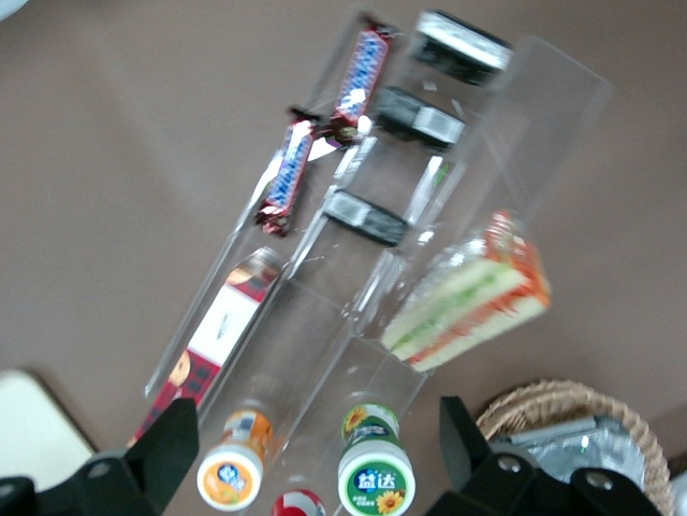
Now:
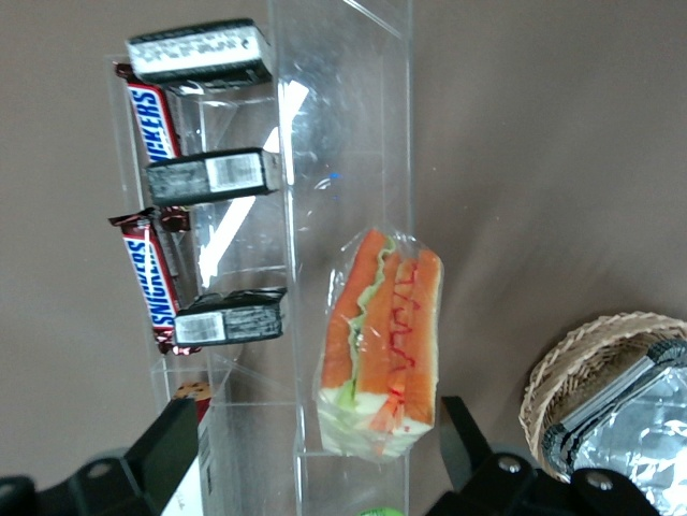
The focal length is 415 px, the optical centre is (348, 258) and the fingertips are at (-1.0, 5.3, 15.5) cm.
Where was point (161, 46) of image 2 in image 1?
[453, 25]
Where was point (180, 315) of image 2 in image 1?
[338, 193]
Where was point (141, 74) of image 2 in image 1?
[418, 32]
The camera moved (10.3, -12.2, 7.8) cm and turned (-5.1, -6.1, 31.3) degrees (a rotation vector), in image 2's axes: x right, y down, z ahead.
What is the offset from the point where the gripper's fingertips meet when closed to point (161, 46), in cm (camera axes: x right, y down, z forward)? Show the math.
Same point in image 1: (453, 25)
Lens distortion: small
With the camera's turn undone = (453, 25) rotated by (5.1, 6.1, -31.3) degrees = (347, -64)
Disparity in x = 347 - 161 = 186 px
Pixels from centre = 347 - 348 = -1 px
Depth = (focal length * move right - pixels from centre * move ahead) / disparity = (415 * 10.3 - (-1) * 7.8) / 186 = (4274.5 - (-7.8)) / 186 = 4282.3 / 186 = 23.0 cm
Right of the camera: about -10.5 cm
Down from the camera: about -11.9 cm
Offset = (right, down, depth) - fingertips = (-10.5, -11.9, 23.0) - (-1.0, 5.3, 15.5) = (-9.5, -17.2, 7.5) cm
Would the fingertips close on that exact spot? no
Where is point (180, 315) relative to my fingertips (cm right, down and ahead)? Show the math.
Same point in image 1: (338, 193)
Lens distortion: small
With the camera's turn undone = (338, 193) rotated by (5.1, 6.1, -31.3) degrees = (337, 160)
Disparity in x = 337 - 180 = 157 px
Pixels from centre = 337 - 348 = -11 px
Depth = (focal length * move right - pixels from centre * move ahead) / disparity = (415 * 10.3 - (-11) * 7.8) / 157 = (4274.5 - (-85.8)) / 157 = 4360.3 / 157 = 27.8 cm
Right of the camera = (x - centre x) * depth / focal length = (180 - 348) * 27.8 / 415 = -11.3 cm
Down from the camera = (y - centre y) * depth / focal length = (315 - 258) * 27.8 / 415 = 3.8 cm
Offset = (right, down, depth) - fingertips = (-11.3, 3.8, 27.8) - (-1.0, 5.3, 15.5) = (-10.3, -1.5, 12.3) cm
Would the fingertips close on that exact spot? no
